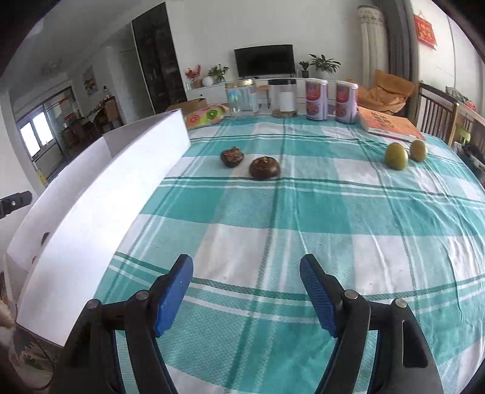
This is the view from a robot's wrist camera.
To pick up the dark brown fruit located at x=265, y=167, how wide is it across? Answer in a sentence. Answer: The dark brown fruit located at x=265, y=167 has a width of 4.7 centimeters.
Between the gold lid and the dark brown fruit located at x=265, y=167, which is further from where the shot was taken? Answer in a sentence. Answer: Between the dark brown fruit located at x=265, y=167 and the gold lid, the object deeper in the scene is the gold lid.
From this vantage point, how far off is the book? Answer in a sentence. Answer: From the look of it, the book is 37.0 centimeters from the camera.
